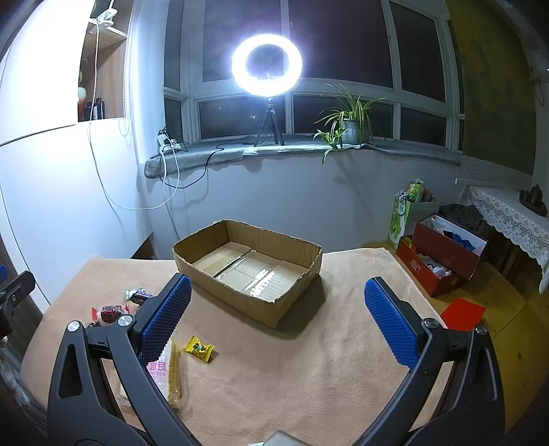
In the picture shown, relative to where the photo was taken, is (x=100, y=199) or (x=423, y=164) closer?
(x=100, y=199)

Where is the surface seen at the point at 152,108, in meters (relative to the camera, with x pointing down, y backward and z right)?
(-0.513, -0.788, -0.589)

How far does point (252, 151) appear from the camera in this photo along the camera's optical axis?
0.74 m

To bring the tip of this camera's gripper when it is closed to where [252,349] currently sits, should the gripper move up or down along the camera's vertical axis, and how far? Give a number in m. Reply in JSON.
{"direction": "down", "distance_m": 0.152}

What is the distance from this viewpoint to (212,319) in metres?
0.31

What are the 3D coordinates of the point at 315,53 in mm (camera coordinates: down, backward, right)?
(-1199, -1194, 288)

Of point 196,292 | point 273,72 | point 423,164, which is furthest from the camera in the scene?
point 423,164

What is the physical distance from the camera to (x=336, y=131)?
673 millimetres

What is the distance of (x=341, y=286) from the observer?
366mm

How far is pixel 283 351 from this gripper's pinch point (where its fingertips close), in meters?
0.20

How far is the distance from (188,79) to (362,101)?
1298 mm

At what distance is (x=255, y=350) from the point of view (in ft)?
0.83

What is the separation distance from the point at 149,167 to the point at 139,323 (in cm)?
84.6

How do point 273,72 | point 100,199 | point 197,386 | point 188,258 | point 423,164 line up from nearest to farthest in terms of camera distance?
point 197,386 → point 188,258 → point 100,199 → point 273,72 → point 423,164

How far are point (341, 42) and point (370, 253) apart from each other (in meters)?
1.61

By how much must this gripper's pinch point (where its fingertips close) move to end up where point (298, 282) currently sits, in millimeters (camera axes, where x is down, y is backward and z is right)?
(61, -170, 31)

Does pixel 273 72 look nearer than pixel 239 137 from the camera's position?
Yes

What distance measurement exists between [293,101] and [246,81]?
77.0 cm

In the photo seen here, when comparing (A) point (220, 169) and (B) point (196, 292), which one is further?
(A) point (220, 169)

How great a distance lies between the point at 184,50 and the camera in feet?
3.51

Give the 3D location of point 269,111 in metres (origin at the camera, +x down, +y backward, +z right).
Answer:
(-0.412, -0.763, -0.028)

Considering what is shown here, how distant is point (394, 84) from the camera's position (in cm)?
127.6

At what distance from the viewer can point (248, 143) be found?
0.91 m

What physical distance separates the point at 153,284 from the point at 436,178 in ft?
3.87

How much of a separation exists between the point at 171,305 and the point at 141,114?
943 mm

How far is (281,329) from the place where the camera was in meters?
0.29

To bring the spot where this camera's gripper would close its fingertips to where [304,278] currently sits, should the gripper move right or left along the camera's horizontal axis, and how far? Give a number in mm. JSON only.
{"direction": "right", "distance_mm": 43}
